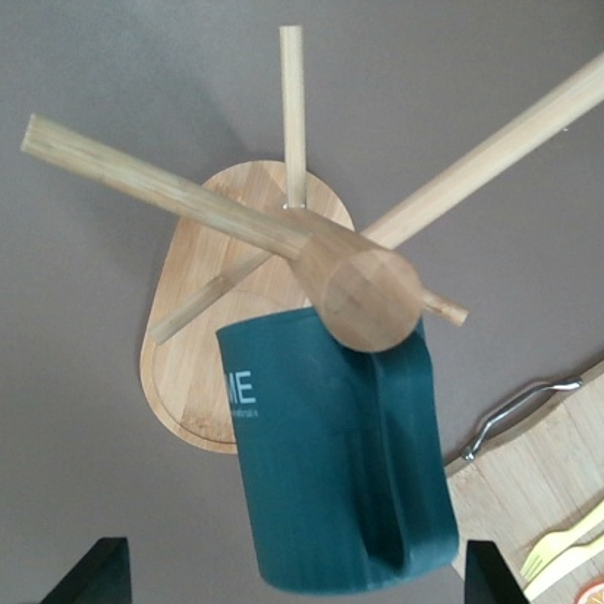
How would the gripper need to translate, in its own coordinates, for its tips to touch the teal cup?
1.1 cm to the right, 3.7 cm up and 1.9 cm forward
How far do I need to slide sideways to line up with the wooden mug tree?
1.6 cm to the left
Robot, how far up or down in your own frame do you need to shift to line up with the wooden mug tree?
10.4 cm up
